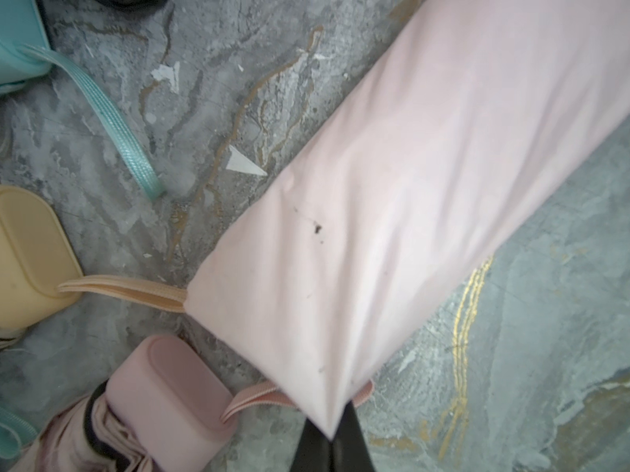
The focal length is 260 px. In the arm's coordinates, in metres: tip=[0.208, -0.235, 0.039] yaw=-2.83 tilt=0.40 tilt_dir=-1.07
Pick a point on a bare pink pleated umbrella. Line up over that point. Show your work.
Bare pink pleated umbrella: at (152, 408)
Spot straight below the gripper: (335, 353)
Error right in the image ≈ -0.068 m
Error up in the image ≈ -0.010 m
Image right, in the arm's axes = (cos(yaw), sin(yaw)) = (cos(-2.83), sin(-2.83)) = (-0.952, -0.307)
Image up, in the arm's axes = (-sin(yaw), cos(yaw)) = (0.307, -0.952)
Move = error right × image right + error up × image up = -0.068 × (-0.952, -0.307) + (-0.010) × (0.307, -0.952) = (0.062, 0.030) m
Goal = tip + move = (0.208, -0.235) + (0.062, 0.030) = (0.270, -0.205) m
Length of the move = √(0.062² + 0.030²) = 0.069 m
Lined up before the move (within 0.02 m)? 0.069 ≥ 0.02, so no
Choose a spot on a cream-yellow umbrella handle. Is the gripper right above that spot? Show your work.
Cream-yellow umbrella handle: at (17, 253)
Spot straight below the gripper: (335, 353)
Error right in the image ≈ -0.122 m
Error up in the image ≈ 0.047 m
Image right, in the arm's axes = (cos(yaw), sin(yaw)) = (cos(-2.83), sin(-2.83)) = (-0.952, -0.307)
Image up, in the arm's axes = (-sin(yaw), cos(yaw)) = (0.307, -0.952)
Move = error right × image right + error up × image up = -0.122 × (-0.952, -0.307) + 0.047 × (0.307, -0.952) = (0.131, -0.007) m
Goal = tip + move = (0.208, -0.235) + (0.131, -0.007) = (0.339, -0.242) m
Length of the move = √(0.131² + (-0.007)²) = 0.131 m
Lined up (within 0.02 m)? 0.131 ≥ 0.02, so no
